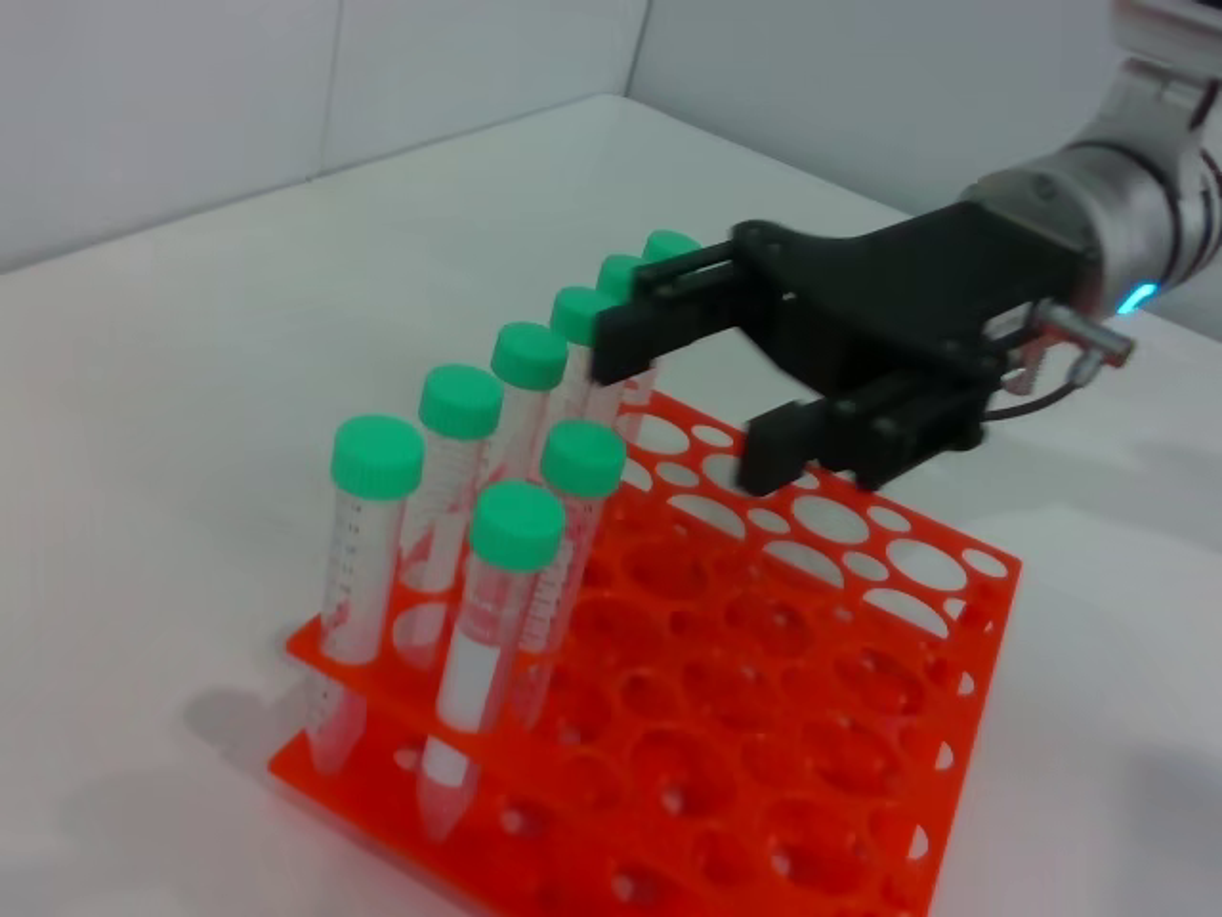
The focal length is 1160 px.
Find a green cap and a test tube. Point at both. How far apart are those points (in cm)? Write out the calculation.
Green cap: pixel (379, 449), depth ≈ 26.2 cm
Test tube: pixel (520, 516), depth ≈ 25.6 cm
Difference in the image plane ≈ 3.5 cm
Depth difference = 26.2 - 25.6 = 0.6 cm
Distance = √(difference in the image plane² + depth difference²) = √(3.5² + 0.6²) = 3.6 cm
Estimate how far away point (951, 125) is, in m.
0.861
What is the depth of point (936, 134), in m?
0.868
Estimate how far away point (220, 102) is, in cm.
57.2
